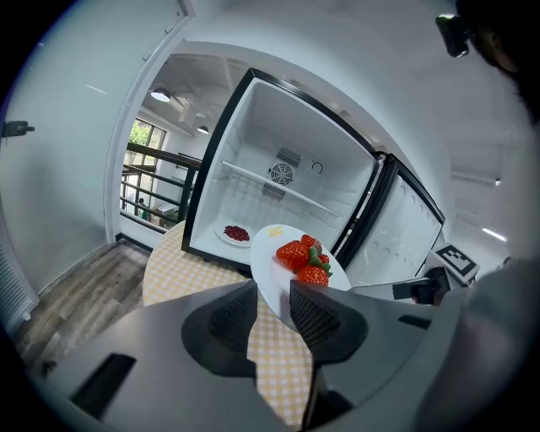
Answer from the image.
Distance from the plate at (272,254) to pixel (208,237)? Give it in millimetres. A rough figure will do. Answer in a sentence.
Pixel (208,237) and the plate at (272,254) are 263 mm apart.
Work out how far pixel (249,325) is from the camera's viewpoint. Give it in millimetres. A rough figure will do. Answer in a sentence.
The z-distance from the camera to pixel (249,325) is 90 mm.
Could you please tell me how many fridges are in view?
One fridge
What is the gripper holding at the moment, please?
A white plate with strawberries
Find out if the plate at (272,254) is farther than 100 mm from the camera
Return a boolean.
true
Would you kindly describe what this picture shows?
A gripper holds a white plate of strawberries in front of an open small fridge, which stands on a yellow and white checked cloth and has a plate of small dark red items inside.
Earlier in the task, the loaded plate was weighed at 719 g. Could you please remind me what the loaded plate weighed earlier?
719 g
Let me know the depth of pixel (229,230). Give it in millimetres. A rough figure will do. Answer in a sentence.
Pixel (229,230) is at a depth of 403 mm.
